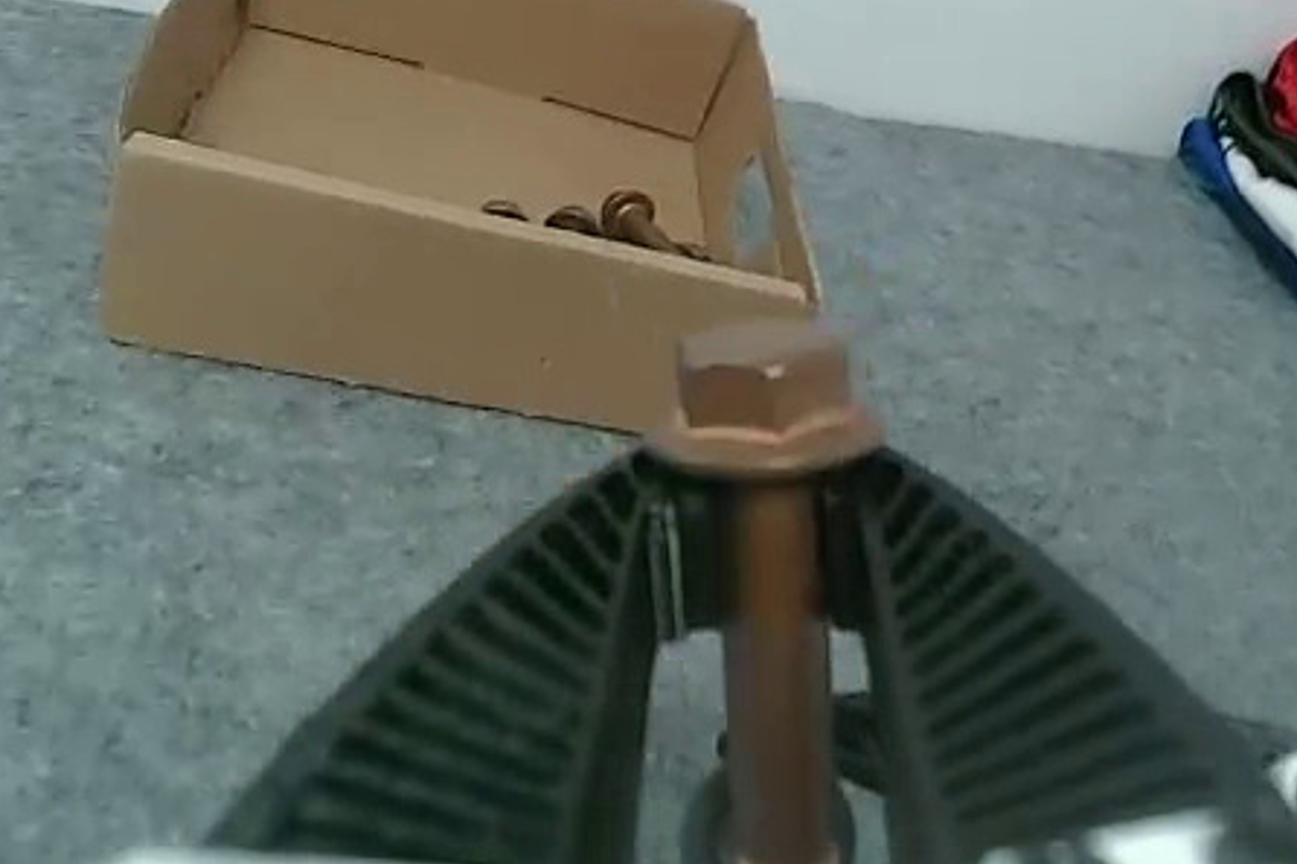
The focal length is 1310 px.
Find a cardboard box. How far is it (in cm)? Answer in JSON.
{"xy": [367, 65], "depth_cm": 50.7}
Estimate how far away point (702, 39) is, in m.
0.531
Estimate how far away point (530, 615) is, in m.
0.100
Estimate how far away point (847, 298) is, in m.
0.517
